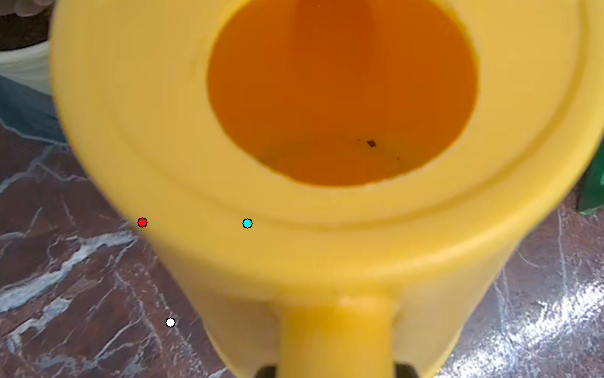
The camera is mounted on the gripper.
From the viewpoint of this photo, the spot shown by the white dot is 31 cm away.
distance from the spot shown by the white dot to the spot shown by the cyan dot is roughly 26 cm
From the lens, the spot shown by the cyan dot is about 7 cm away.
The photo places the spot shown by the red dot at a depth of 7 cm.
